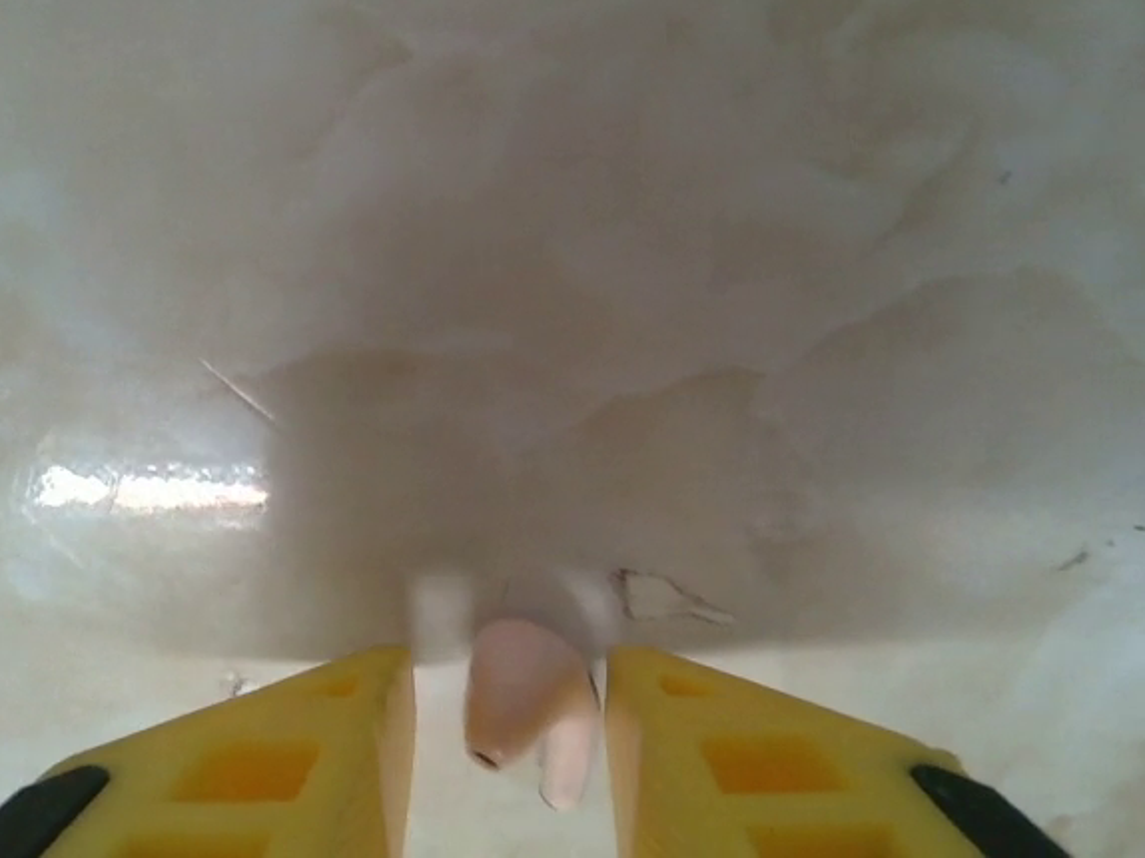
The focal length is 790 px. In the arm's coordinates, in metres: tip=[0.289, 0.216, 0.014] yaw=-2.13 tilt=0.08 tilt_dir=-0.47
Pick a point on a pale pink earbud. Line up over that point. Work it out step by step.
Pale pink earbud: at (517, 689)
Where the gripper would land: (512, 684)
Gap right in the image ~ 0.000 m
Gap up in the image ~ 0.001 m
Image right, in the arm's axes = (cos(yaw), sin(yaw)) = (cos(-2.13), sin(-2.13)) = (-0.531, -0.848)
Image up, in the arm's axes = (-sin(yaw), cos(yaw)) = (0.848, -0.531)
Move = gap right * image right + gap up * image up = 0.000 * (-0.531, -0.848) + 0.001 * (0.848, -0.531) = (0.001, -0.001) m
New position = tip + move = (0.289, 0.216) + (0.001, -0.001) = (0.290, 0.215) m
Length of the move = sqrt(0.001**2 + (-0.001)**2) = 0.001 m
Lined up before the move (within 0.02 m)? 0.001 < 0.02, so yes
